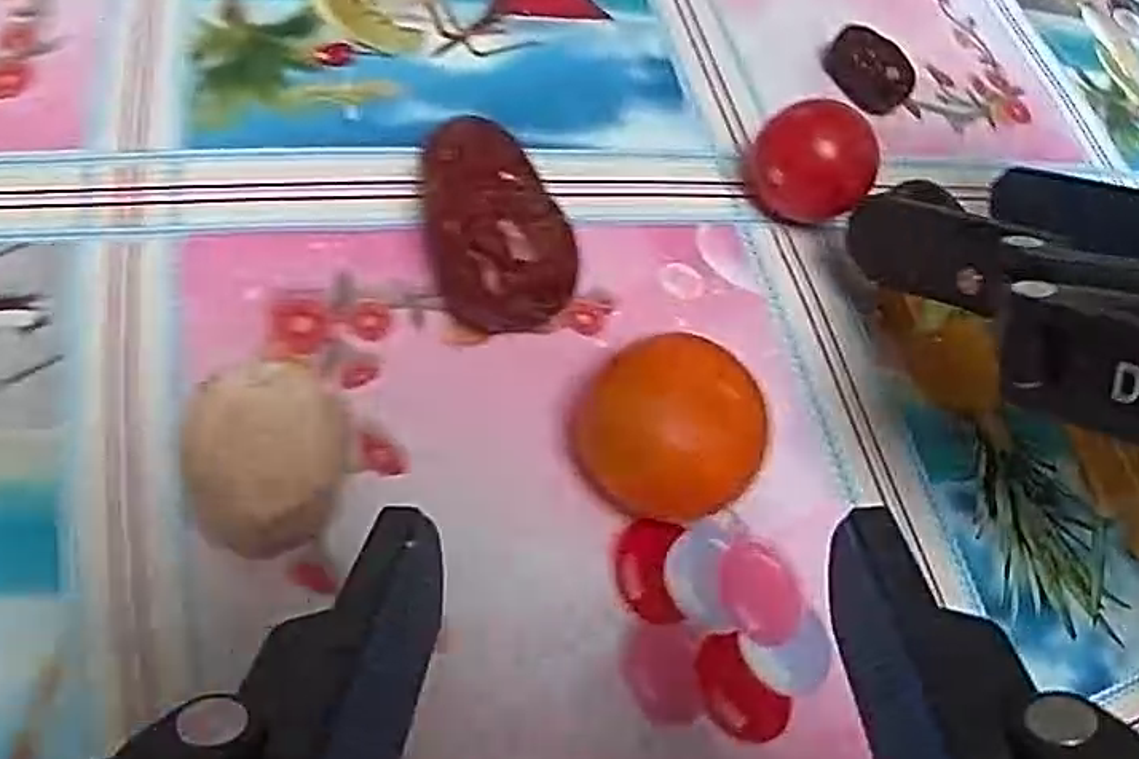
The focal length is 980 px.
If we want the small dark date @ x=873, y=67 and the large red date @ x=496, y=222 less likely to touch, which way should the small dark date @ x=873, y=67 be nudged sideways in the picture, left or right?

right

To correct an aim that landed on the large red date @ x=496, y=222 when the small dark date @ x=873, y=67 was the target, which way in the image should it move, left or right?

right

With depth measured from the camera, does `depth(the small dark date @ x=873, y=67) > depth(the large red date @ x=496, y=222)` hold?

yes

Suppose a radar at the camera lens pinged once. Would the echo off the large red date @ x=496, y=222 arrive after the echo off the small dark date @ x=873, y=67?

no

